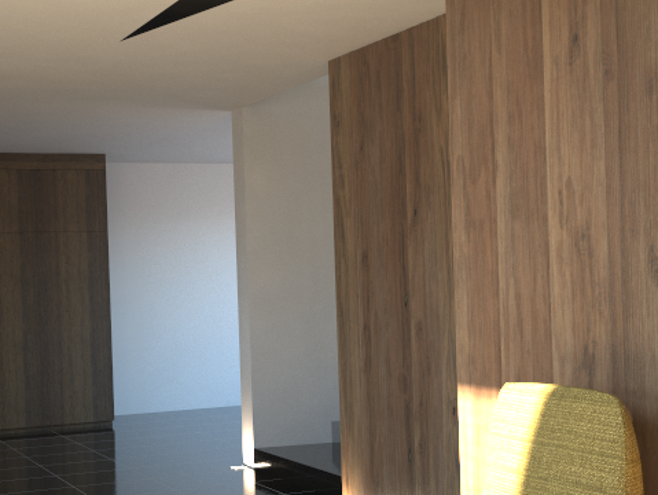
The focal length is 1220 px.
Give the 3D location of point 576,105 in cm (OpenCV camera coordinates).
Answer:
(75, -43, 374)

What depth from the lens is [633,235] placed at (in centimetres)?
350

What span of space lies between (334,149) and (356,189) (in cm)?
37

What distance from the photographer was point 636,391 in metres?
3.50

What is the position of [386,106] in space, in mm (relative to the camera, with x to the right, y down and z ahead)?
(310, -756, 6582)

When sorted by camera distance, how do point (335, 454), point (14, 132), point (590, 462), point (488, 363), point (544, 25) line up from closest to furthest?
point (590, 462) < point (544, 25) < point (488, 363) < point (335, 454) < point (14, 132)

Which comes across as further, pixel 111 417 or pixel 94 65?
pixel 111 417

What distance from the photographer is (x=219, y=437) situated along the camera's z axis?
427 inches

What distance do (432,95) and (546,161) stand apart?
232 cm

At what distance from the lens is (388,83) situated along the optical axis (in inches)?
258

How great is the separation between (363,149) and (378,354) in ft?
3.77

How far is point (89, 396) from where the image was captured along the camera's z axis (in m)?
11.9

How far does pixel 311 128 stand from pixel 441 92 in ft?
10.7

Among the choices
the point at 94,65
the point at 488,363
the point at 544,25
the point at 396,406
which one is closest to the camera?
the point at 544,25

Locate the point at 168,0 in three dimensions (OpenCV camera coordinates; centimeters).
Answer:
(-73, -111, 553)

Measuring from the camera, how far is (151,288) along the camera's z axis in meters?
13.1

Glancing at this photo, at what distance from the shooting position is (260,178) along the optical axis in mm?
9127

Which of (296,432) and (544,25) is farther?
(296,432)

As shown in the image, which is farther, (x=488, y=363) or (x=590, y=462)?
(x=488, y=363)

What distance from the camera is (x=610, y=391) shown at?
3.61 meters

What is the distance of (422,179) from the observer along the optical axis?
20.5 ft

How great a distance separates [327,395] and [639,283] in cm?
591

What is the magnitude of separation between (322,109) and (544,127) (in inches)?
216
